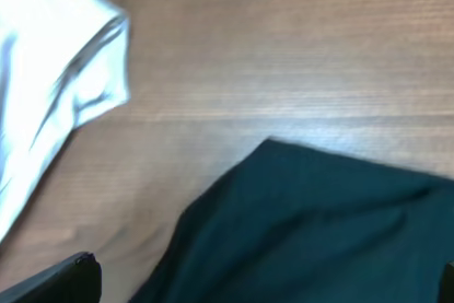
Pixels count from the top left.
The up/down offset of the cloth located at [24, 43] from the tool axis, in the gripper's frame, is 3 cm up.
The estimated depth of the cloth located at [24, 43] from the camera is 24 cm.
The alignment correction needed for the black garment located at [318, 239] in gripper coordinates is 4 cm right and 13 cm down.
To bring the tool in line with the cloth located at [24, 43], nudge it left.
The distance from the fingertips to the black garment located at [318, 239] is 22 cm.
